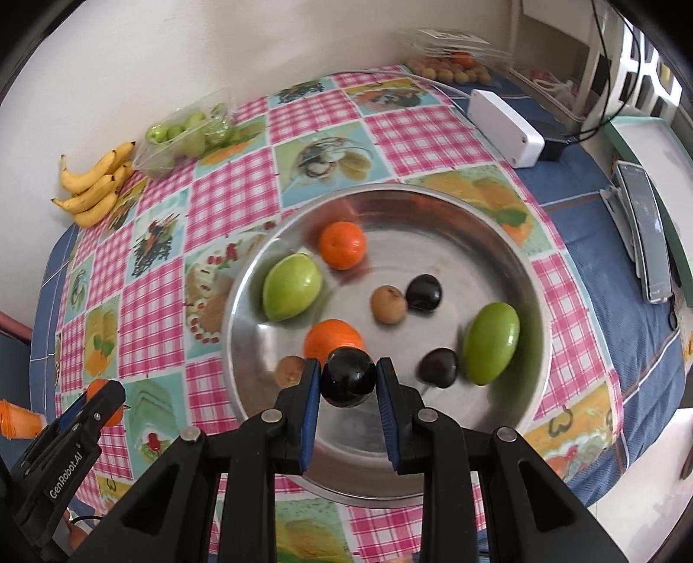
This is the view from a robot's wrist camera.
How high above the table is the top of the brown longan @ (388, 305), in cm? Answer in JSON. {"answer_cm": 2.3}
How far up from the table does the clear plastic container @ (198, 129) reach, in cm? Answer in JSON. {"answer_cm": 5.7}
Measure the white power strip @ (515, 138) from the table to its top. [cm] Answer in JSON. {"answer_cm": 4.6}
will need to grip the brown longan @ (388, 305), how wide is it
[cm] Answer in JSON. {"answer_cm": 2.5}
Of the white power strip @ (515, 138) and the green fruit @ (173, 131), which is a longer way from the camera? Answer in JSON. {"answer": "green fruit"}
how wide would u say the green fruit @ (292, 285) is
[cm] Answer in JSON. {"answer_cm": 4.8}
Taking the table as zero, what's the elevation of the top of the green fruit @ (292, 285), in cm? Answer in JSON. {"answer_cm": 3.3}
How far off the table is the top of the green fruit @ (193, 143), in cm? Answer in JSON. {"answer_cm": 4.4}
